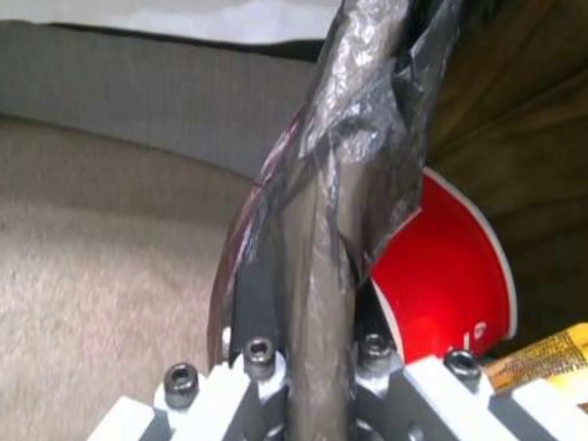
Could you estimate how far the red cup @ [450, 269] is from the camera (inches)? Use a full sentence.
From the viewpoint of this photo, the red cup @ [450, 269] is 9.4 in away.
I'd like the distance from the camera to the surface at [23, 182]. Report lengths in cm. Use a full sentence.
The surface at [23, 182] lies at roughly 52.9 cm from the camera.
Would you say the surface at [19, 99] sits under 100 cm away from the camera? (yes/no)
yes
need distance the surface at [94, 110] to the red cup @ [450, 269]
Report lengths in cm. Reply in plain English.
Straight-line distance, the surface at [94, 110] to the red cup @ [450, 269]: 52.6 cm.
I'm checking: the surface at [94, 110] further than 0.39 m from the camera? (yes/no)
yes
